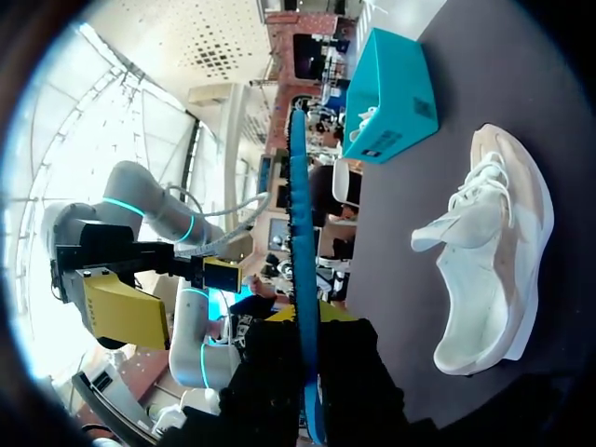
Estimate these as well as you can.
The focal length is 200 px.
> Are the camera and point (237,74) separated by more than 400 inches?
No.
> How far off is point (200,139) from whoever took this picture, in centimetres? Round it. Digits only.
672
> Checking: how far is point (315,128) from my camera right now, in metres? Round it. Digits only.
5.05
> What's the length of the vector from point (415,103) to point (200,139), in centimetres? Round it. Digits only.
884
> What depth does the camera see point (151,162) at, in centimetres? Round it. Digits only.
479
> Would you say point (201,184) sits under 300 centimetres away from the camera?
No.
